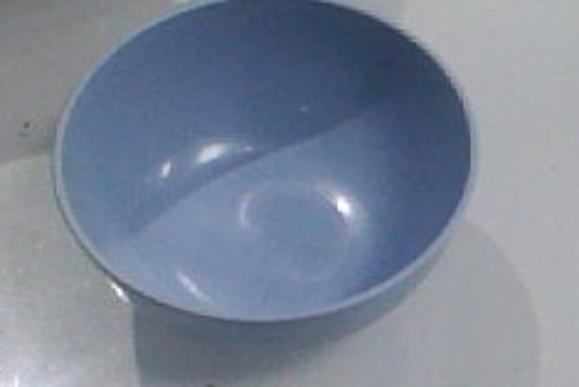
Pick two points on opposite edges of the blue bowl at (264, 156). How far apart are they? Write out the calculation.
Actual size ≈ 13.1 cm
Edges: (55, 158), (471, 158)
Apparent size = 471 - 55 = 416 px
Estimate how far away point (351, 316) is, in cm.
35.6
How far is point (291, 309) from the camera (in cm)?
41.0
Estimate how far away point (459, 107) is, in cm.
38.7
